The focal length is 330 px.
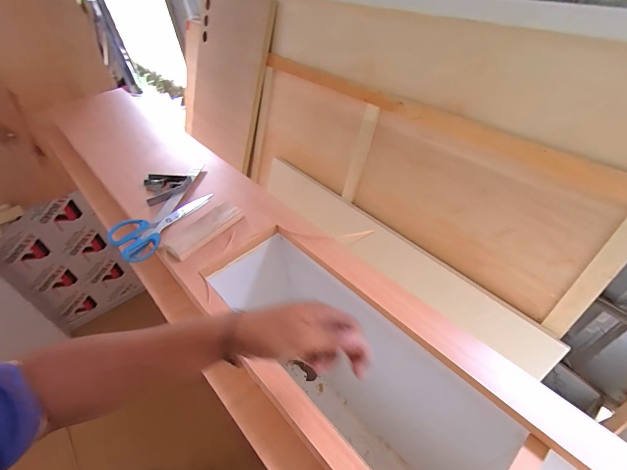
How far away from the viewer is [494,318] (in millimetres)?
1099

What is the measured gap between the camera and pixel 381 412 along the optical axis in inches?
32.89

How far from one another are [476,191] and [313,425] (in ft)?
3.231

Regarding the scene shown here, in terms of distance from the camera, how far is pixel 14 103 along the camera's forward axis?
1211 mm

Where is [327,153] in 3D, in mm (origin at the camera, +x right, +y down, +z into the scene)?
(75, -430, 1715)

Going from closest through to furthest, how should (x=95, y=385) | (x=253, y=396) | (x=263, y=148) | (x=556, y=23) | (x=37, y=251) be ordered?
(x=95, y=385) → (x=253, y=396) → (x=556, y=23) → (x=37, y=251) → (x=263, y=148)

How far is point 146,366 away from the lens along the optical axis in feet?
1.015

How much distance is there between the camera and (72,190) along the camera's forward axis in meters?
1.472

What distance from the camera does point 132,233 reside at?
0.582 meters

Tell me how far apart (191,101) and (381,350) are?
2.326 meters

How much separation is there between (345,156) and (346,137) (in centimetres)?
8.8

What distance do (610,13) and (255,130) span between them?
1767mm

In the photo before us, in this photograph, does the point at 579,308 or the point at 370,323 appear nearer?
the point at 370,323

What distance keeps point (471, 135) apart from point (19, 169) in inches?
68.72

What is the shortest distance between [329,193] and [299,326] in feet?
4.314

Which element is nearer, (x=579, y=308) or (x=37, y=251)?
(x=579, y=308)

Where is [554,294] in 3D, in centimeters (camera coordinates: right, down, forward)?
(72.3, 17.7, 97.9)

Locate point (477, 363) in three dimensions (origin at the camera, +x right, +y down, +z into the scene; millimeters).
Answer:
(227, 179, 454)

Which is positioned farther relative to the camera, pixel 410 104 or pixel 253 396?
pixel 410 104

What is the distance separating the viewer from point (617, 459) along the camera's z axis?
13.66 inches

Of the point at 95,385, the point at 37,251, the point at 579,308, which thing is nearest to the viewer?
the point at 95,385

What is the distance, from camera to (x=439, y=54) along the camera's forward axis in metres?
1.047

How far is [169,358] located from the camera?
1.030ft
